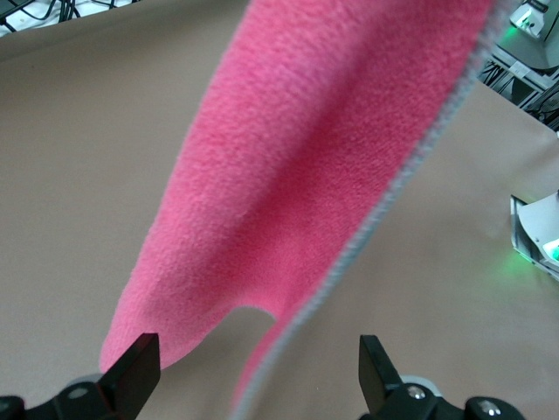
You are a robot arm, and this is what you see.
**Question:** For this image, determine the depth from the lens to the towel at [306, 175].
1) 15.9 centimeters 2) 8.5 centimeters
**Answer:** 1

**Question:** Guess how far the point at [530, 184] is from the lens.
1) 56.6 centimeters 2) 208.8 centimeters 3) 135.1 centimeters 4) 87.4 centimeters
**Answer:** 4

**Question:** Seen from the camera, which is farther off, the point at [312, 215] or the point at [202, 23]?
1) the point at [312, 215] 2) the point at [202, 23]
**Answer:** 2

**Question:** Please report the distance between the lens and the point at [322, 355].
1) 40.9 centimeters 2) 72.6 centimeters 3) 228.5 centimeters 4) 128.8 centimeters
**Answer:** 1

